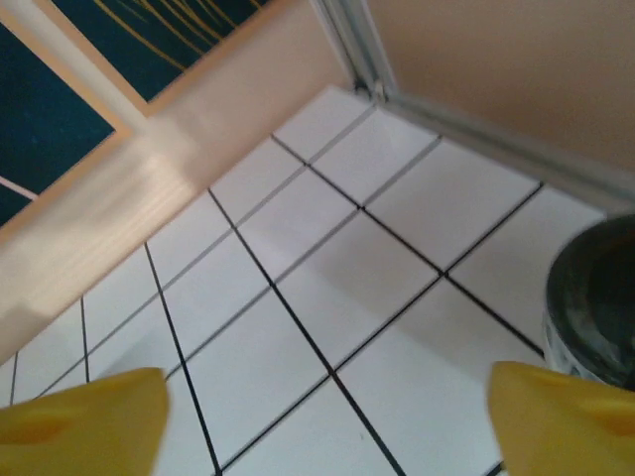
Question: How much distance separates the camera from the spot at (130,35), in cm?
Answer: Approx. 37.1 centimetres.

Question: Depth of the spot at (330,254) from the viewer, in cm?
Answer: Approx. 32.4 centimetres.

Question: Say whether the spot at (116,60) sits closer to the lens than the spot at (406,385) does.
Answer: No.

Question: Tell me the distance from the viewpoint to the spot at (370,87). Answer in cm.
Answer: Approx. 47.4 centimetres.

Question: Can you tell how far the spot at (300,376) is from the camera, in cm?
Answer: Approx. 27.1 centimetres.

